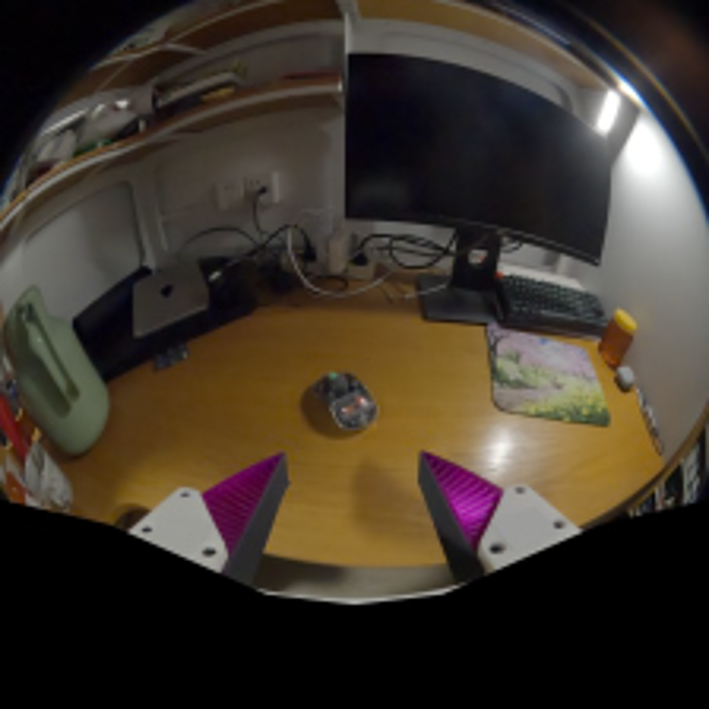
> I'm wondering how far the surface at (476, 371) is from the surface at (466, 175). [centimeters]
roughly 32.5 cm
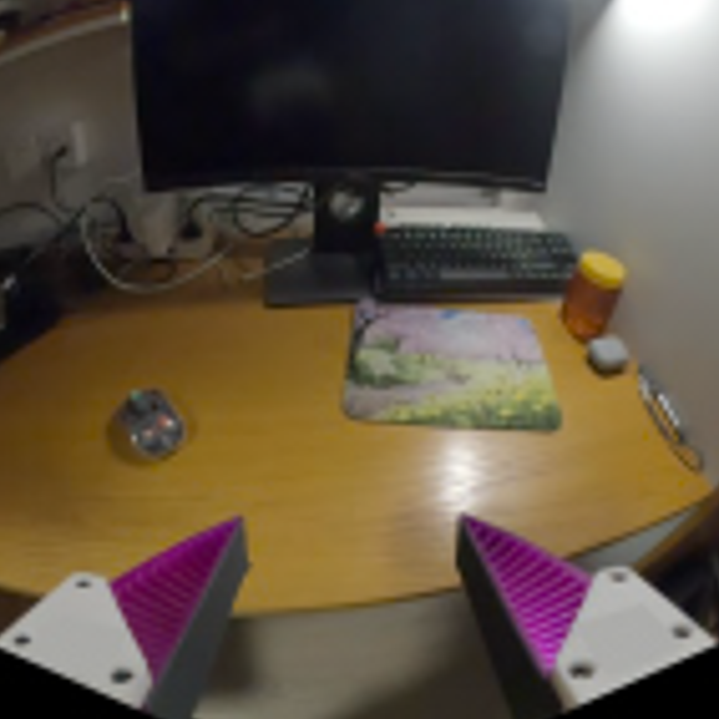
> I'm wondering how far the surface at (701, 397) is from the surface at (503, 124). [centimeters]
roughly 45.0 cm
